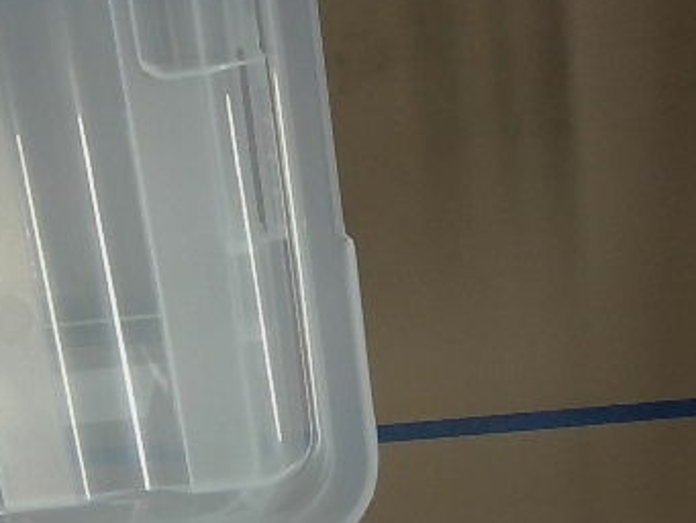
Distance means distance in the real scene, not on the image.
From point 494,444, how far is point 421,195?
0.138 m

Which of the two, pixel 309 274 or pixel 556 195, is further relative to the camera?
pixel 556 195

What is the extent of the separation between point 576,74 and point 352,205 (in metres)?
0.125

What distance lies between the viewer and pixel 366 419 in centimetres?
29.9

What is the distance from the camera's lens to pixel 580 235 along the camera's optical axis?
0.473 metres

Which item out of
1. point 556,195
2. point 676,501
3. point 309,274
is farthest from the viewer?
point 676,501

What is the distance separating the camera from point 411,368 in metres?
0.486

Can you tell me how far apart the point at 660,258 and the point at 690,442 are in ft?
0.332

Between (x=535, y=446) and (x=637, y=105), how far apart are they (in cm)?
18.1

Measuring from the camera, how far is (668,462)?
1.643ft

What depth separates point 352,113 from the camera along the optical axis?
0.457 metres

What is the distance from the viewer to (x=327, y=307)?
0.945 ft

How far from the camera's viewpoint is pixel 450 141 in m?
0.460

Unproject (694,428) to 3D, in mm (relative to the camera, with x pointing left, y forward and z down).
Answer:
(-181, 497, 87)

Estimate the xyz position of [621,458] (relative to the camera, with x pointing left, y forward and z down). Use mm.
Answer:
(-143, 500, 104)

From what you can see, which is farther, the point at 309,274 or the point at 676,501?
the point at 676,501

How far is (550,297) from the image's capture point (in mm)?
479

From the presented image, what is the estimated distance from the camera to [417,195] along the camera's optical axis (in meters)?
0.466

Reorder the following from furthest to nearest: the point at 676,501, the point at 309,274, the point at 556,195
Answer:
the point at 676,501, the point at 556,195, the point at 309,274

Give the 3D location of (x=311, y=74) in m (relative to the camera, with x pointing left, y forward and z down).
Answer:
(0.011, 0.273, -0.054)

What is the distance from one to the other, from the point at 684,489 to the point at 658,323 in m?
0.093

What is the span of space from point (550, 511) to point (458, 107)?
220 millimetres
